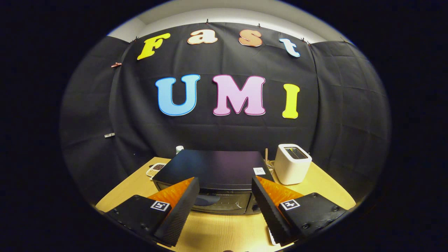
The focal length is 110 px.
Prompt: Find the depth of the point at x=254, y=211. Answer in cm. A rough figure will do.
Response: That's 25 cm.

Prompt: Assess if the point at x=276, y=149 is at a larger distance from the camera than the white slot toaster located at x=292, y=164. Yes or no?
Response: yes

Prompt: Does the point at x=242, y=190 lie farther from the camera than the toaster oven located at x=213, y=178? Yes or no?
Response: no

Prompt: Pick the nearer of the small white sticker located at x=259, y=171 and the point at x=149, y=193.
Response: I'd say the small white sticker located at x=259, y=171.

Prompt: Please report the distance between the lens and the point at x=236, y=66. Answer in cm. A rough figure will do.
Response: 68 cm.

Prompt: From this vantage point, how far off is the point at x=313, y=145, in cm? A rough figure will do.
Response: About 84 cm.

